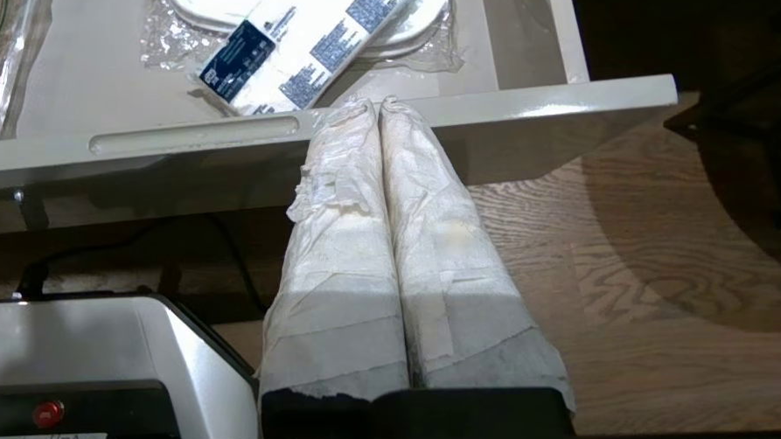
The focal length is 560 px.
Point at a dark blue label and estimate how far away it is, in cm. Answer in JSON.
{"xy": [233, 65], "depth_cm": 48.0}
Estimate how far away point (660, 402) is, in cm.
80.4
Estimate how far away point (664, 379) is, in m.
0.809
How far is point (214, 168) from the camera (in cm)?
33.6
